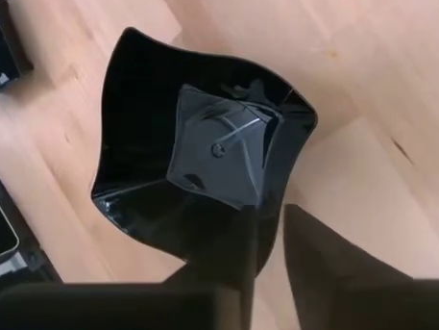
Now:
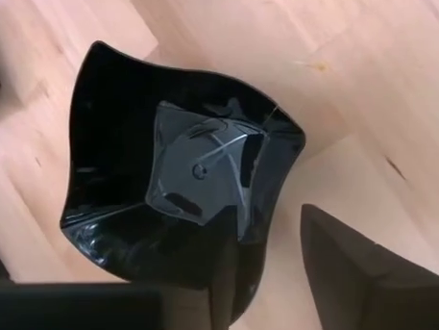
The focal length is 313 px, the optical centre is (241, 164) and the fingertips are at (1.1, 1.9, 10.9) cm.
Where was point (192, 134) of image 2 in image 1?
[206, 114]
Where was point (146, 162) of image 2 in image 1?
[168, 141]
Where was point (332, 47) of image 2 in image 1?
[345, 36]
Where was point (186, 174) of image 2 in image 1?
[205, 153]
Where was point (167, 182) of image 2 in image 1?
[187, 159]
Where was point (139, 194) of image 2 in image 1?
[162, 170]
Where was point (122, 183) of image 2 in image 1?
[146, 159]
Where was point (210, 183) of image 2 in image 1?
[228, 161]
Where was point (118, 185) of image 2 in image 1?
[145, 160]
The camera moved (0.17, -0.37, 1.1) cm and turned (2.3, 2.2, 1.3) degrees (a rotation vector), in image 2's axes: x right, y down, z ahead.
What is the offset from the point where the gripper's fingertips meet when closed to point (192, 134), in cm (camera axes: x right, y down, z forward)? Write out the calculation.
Match in image 1: (206, 114)
Lens distortion: small
Without the rotation = (206, 114) rotated by (-2.3, -2.2, -1.3) degrees = (193, 128)
Disparity in y = 128 - 134 = -6 px, too small to triangulate
Estimated depth ≈ 12.8 cm
Right of the camera = (x - centre x) * depth / focal length = (192 - 241) * 12.8 / 313 = -2.0 cm
Down from the camera = (y - centre y) * depth / focal length = (134 - 164) * 12.8 / 313 = -1.2 cm
From the fingertips = (right, down, depth) - fingertips = (-2.0, -1.2, 12.8) - (1.1, 1.9, 10.9) = (-3.1, -3.1, 1.9) cm
Between the fingers? no
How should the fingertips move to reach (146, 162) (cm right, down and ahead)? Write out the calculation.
Match in image 1: (168, 141)
Lens distortion: small
Without the rotation = (168, 141) rotated by (-2.3, -2.2, -1.3) degrees = (155, 155)
Disparity in x = 155 - 146 = 9 px, too small to triangulate
Estimated depth ≈ 13.7 cm
Right of the camera = (x - centre x) * depth / focal length = (146 - 241) * 13.7 / 313 = -4.2 cm
Down from the camera = (y - centre y) * depth / focal length = (162 - 164) * 13.7 / 313 = -0.1 cm
From the fingertips = (right, down, depth) - fingertips = (-4.2, -0.1, 13.7) - (1.1, 1.9, 10.9) = (-5.3, -2.0, 2.8) cm
Between the fingers? no
